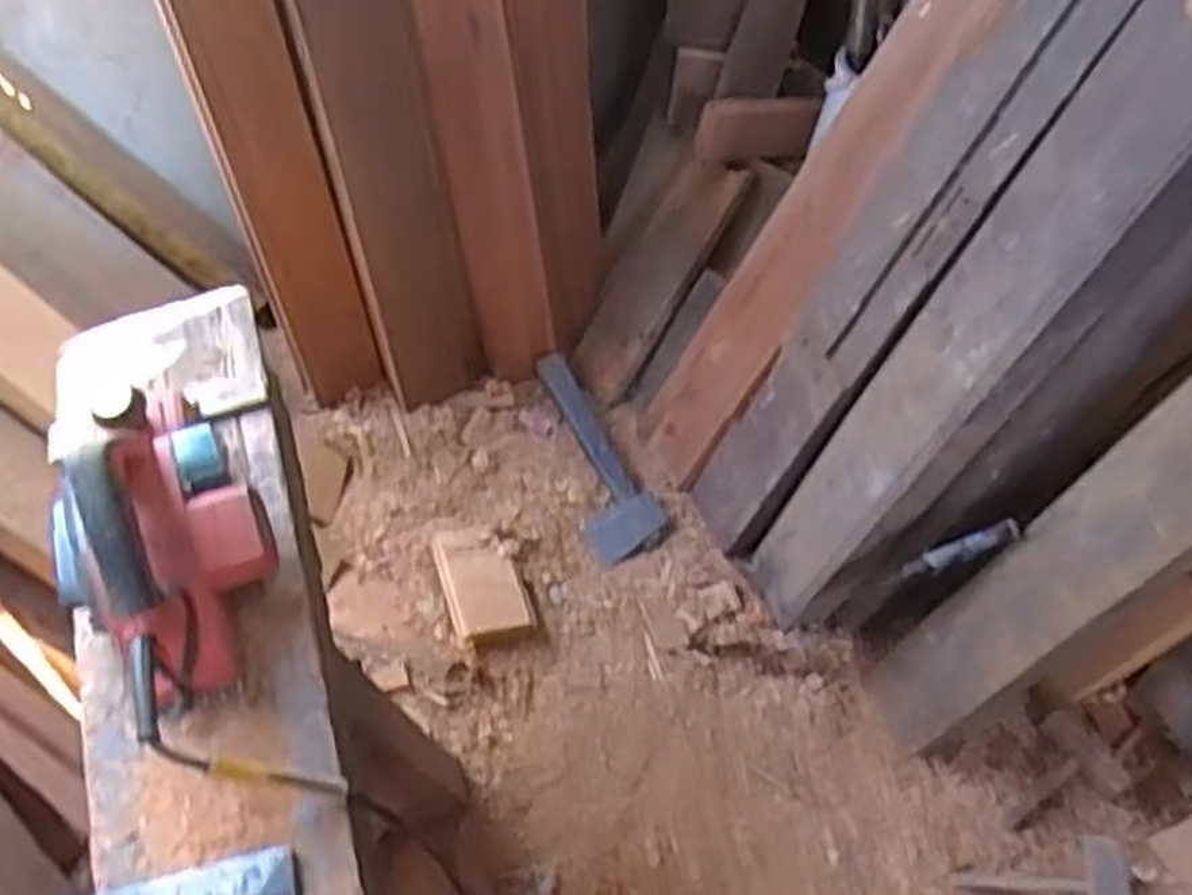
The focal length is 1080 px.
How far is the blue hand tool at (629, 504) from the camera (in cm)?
158.5
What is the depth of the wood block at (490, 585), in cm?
147.5
